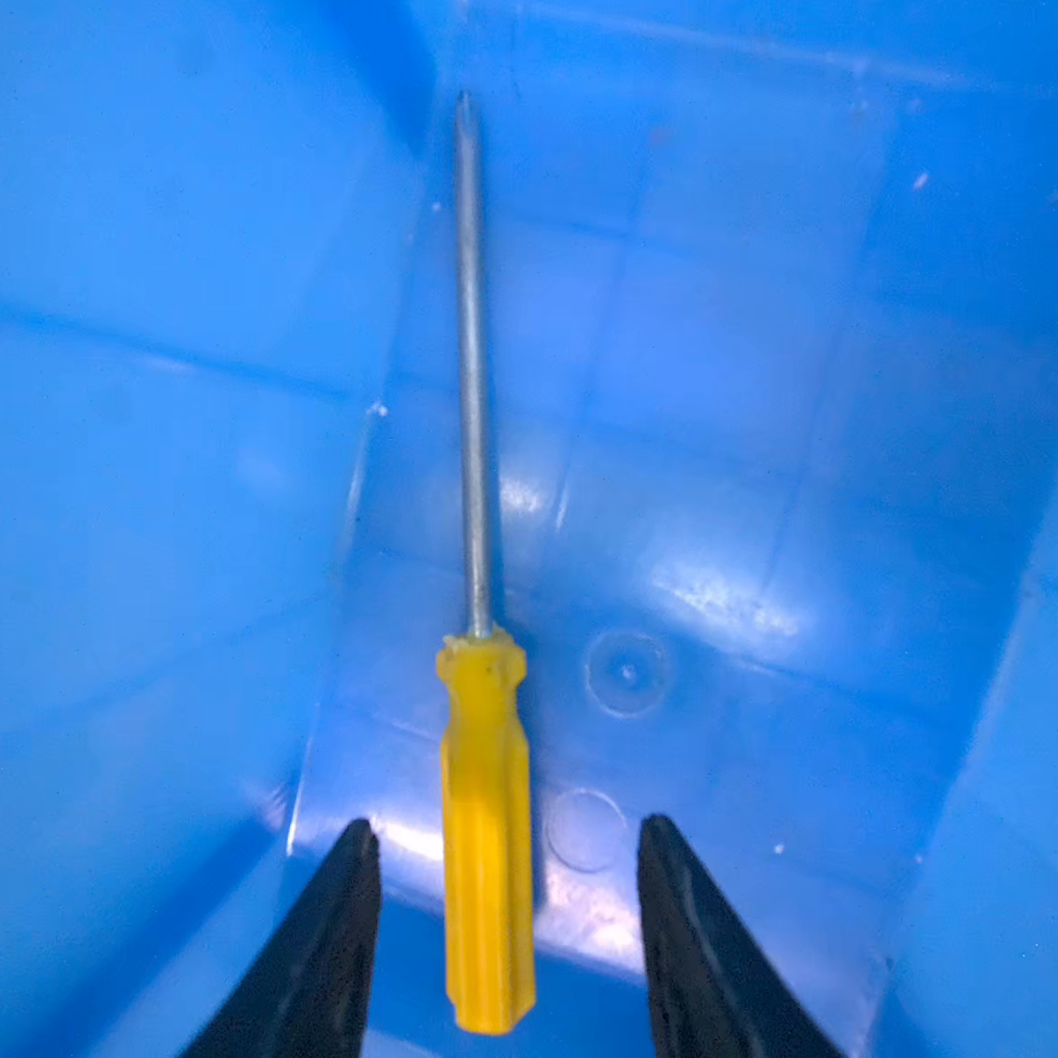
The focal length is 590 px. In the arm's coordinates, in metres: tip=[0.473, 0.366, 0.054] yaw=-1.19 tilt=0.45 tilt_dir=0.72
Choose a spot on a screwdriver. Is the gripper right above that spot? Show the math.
Screwdriver: pixel (483, 664)
Where the gripper would land: (495, 798)
Offset right in the picture ≈ -0.003 m
Offset up in the picture ≈ 0.022 m
Picture right, in the arm's axes = (cos(yaw), sin(yaw)) = (cos(-1.19), sin(-1.19)) = (0.372, -0.928)
Picture up, in the arm's axes = (-sin(yaw), cos(yaw)) = (0.928, 0.372)
Move = offset right × picture right + offset up × picture up = -0.003 × (0.372, -0.928) + 0.022 × (0.928, 0.372) = (0.019, 0.011) m
New position = tip + move = (0.473, 0.366) + (0.019, 0.011) = (0.492, 0.377) m
Length of the move = √(0.019² + 0.011²) = 0.022 m
Lined up (within 0.02 m)? 0.022 ≥ 0.02, so no
